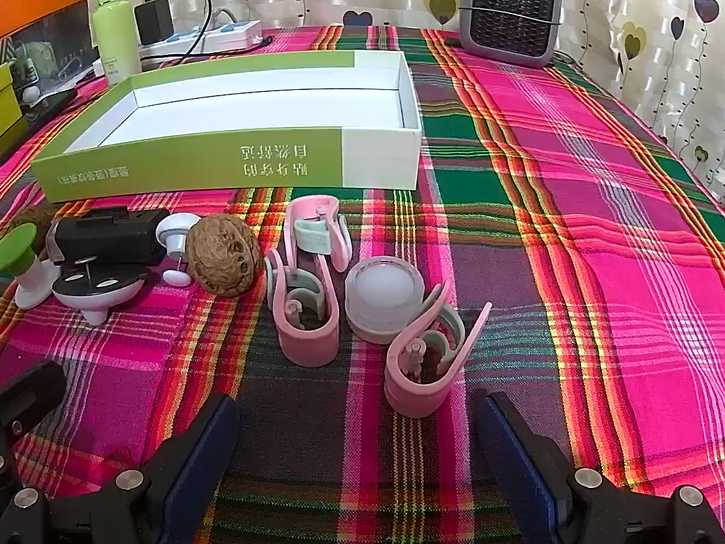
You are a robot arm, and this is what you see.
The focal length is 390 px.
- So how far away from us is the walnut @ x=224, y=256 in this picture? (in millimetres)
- 134mm
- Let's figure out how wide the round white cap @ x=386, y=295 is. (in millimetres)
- 27mm
